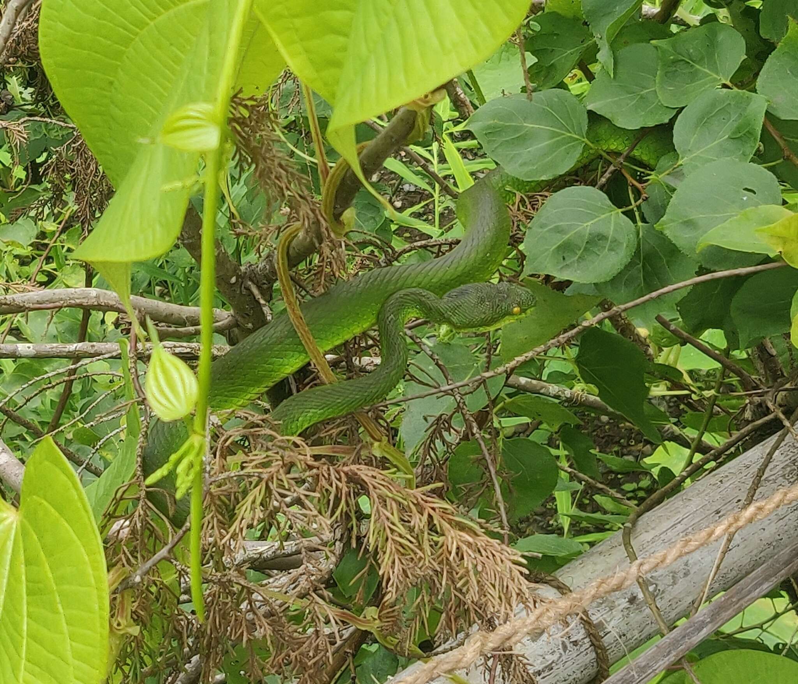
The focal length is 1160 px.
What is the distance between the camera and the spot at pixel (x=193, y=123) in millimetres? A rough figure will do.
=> ~378 mm
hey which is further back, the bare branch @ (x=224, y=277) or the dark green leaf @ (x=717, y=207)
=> The bare branch
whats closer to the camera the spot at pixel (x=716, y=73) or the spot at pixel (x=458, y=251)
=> The spot at pixel (x=716, y=73)
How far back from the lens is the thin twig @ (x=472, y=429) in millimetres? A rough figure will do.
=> ~599 mm
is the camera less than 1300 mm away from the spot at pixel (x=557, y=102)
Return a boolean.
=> True
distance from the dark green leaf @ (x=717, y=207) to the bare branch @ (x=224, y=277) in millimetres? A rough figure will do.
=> ~265 mm
